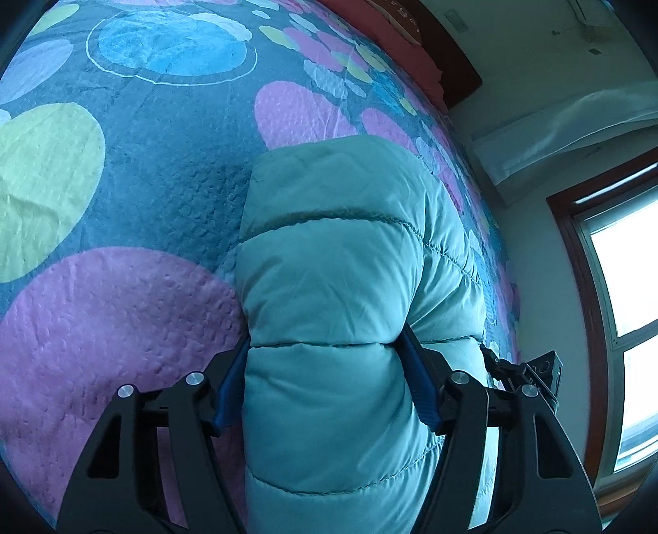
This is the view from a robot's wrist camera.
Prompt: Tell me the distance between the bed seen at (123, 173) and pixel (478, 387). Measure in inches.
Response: 6.8 in.

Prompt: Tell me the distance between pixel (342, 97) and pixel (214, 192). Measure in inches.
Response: 8.8 in.

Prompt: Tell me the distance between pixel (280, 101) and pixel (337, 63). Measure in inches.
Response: 9.2 in.

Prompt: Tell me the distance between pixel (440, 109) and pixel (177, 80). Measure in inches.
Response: 50.2 in.

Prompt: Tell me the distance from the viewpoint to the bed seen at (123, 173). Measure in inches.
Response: 3.4 in.

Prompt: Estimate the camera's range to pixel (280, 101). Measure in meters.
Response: 0.172 m.

